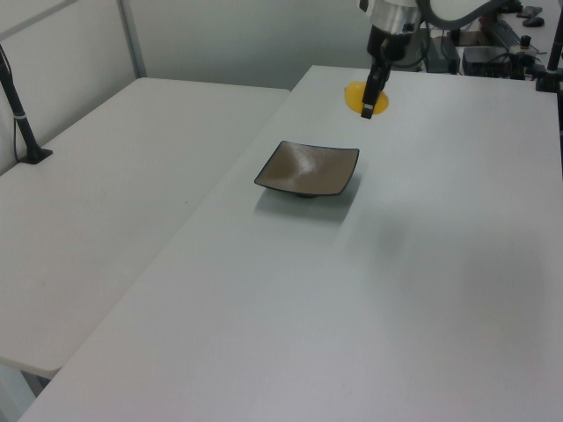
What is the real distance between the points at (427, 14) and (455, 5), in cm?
4.7
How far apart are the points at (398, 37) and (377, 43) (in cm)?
3.9
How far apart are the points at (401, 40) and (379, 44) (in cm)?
3.9
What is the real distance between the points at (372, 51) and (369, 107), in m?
0.110
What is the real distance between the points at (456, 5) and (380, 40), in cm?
18.7
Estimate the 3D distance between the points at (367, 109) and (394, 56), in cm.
11.6
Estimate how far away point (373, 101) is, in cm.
102.0
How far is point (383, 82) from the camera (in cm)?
102.5
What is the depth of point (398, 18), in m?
0.932
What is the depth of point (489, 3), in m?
0.801
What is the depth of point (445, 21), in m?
0.828
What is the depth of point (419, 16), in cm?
94.5
